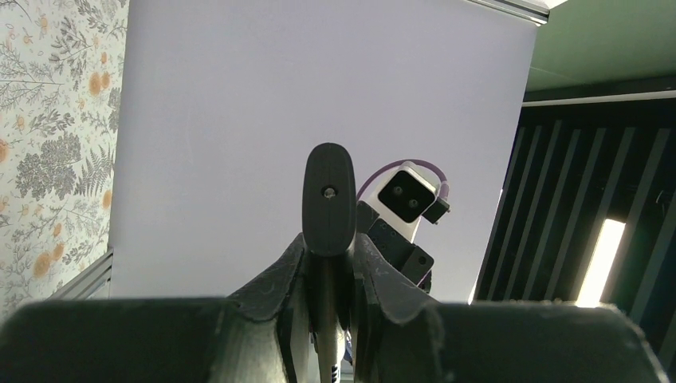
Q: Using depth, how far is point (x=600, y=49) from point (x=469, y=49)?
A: Close to 103.0 centimetres.
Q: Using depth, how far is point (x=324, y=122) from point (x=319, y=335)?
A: Close to 73.8 centimetres.
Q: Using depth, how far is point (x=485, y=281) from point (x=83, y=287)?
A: Close to 259.5 centimetres.
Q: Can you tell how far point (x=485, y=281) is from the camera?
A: Around 262.6 centimetres.
